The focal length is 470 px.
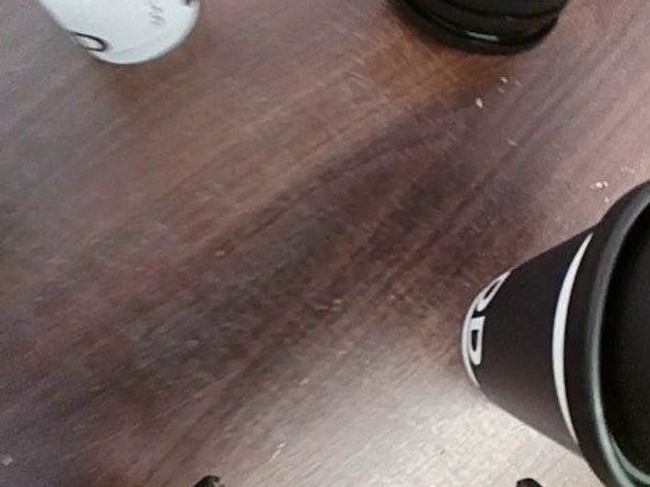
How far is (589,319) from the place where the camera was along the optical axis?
3.26 inches

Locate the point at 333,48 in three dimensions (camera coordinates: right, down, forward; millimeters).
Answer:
(3, -94, 213)

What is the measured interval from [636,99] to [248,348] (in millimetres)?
251

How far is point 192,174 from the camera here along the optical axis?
19.8cm

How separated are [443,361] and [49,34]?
25.8cm

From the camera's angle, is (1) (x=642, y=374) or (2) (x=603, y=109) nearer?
(1) (x=642, y=374)

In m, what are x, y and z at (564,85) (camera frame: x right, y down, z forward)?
(0.127, -0.087, 0.220)

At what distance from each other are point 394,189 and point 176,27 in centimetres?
12.7

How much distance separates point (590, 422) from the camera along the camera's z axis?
7.9 centimetres

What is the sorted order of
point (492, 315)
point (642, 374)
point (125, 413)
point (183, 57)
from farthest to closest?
point (183, 57) → point (125, 413) → point (492, 315) → point (642, 374)

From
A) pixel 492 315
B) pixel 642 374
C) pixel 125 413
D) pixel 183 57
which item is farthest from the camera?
pixel 183 57

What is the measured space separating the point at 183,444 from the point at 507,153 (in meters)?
0.196

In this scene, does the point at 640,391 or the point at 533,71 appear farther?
the point at 533,71

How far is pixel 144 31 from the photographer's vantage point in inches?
7.10

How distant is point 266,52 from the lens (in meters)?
0.210

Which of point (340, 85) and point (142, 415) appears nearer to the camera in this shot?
point (142, 415)

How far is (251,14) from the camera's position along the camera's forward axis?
214mm

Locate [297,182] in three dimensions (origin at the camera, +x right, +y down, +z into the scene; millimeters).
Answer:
(-12, -26, 200)

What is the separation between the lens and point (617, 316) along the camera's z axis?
3.20 inches

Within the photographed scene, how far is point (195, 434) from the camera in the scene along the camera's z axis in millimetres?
179

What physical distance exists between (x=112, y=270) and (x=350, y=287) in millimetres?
103

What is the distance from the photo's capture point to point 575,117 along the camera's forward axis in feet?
0.710

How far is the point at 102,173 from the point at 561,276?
7.38 inches
